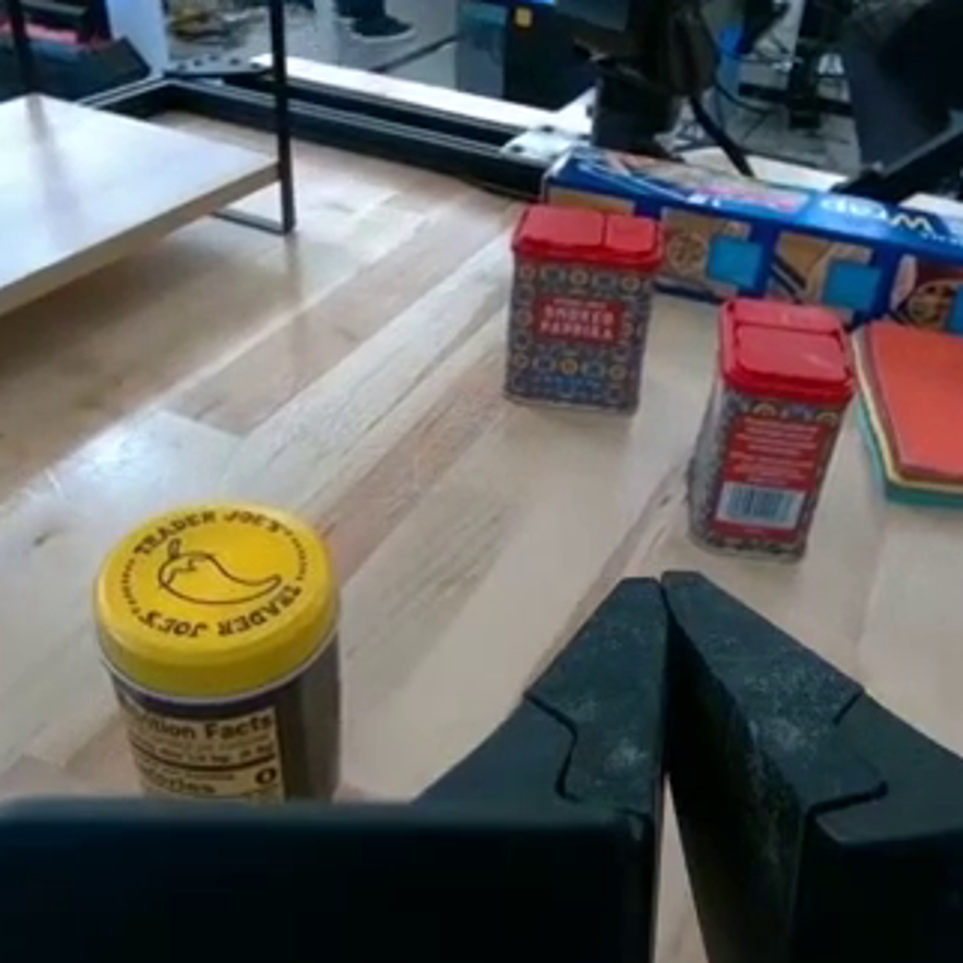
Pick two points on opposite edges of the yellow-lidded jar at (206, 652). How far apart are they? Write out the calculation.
Real size ≈ 4.6 cm
Edge pixels: (107, 656), (337, 649)
Apparent size = √((337 - 107)² + (656 - 649)²) = 230 px
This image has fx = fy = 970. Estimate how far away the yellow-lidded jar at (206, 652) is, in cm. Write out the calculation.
Depth = focal length · real size / apparent size = 970 · 4.6 / 230 = 19.4 cm
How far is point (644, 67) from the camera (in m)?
0.588
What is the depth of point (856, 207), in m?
0.554
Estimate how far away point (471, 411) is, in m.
0.456
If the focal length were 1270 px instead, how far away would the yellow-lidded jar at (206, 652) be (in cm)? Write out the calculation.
Depth = focal length · real size / apparent size = 1270 · 4.6 / 230 = 25.4 cm
